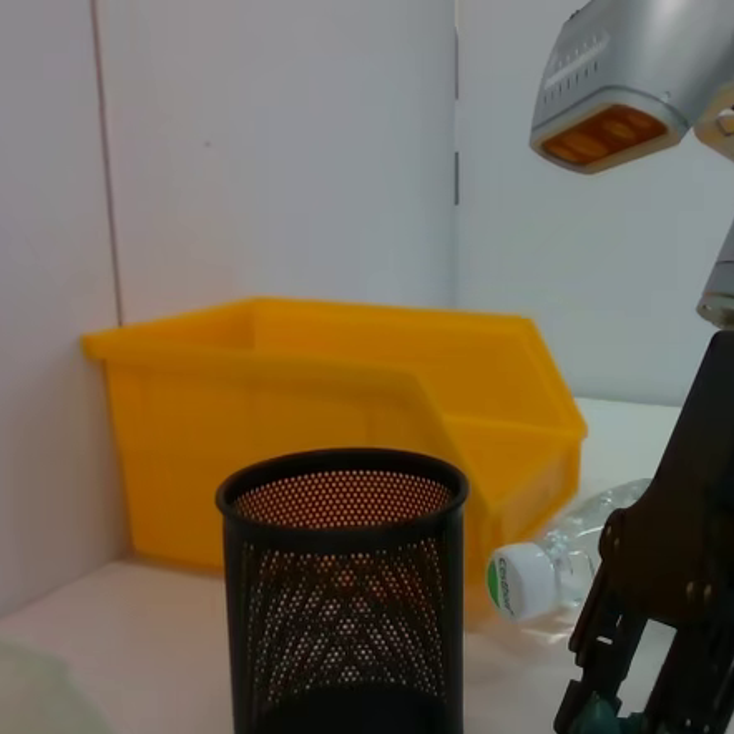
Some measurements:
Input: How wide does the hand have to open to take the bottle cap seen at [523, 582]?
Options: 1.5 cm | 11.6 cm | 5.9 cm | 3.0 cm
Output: 3.0 cm
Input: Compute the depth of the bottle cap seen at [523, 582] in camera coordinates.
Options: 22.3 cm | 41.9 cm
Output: 41.9 cm
